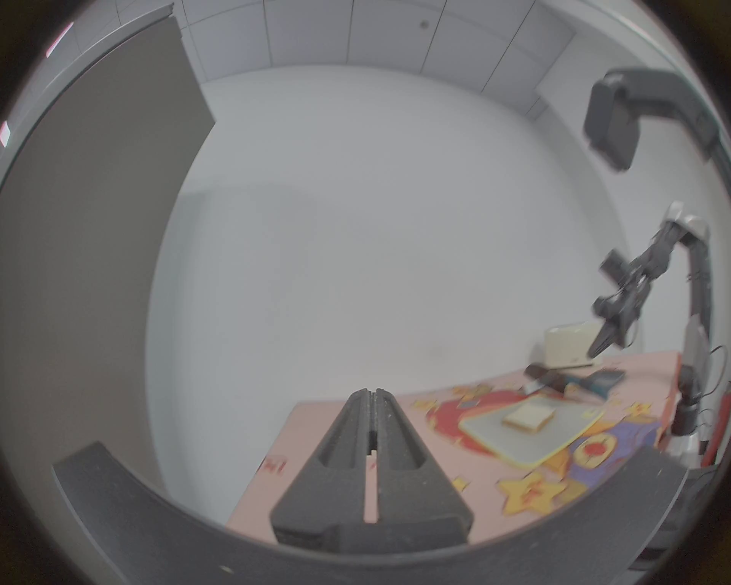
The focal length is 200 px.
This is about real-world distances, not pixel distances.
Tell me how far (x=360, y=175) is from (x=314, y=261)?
42.4cm

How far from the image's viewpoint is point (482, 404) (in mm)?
415

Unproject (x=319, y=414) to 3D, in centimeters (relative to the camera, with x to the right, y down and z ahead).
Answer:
(-11.1, 30.0, 42.9)

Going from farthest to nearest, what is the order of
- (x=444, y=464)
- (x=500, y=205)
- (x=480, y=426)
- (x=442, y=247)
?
(x=500, y=205) > (x=442, y=247) > (x=480, y=426) > (x=444, y=464)

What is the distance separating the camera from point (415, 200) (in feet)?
2.486

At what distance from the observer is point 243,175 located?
2.273 ft

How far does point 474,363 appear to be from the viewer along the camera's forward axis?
64.0 cm

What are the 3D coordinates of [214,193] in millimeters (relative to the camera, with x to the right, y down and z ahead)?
(-638, -415, 658)

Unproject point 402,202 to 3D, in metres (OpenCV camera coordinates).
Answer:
(0.150, -0.359, 0.747)

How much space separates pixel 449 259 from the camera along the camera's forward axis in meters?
0.719

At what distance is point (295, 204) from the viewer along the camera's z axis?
68.8cm

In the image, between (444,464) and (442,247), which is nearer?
(444,464)

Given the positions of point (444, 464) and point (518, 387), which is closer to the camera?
point (444, 464)

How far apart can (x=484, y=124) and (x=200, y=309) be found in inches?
77.35

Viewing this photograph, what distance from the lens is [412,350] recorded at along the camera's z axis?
623 mm

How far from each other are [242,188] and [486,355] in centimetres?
116.7

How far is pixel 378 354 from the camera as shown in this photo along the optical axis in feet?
1.987

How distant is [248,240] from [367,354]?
567 mm

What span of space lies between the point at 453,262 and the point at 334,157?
0.671m

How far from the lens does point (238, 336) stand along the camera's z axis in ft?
1.827

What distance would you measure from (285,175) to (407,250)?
588 mm

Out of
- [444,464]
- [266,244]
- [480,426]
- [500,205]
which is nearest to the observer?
[444,464]

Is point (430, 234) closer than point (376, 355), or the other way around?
point (376, 355)
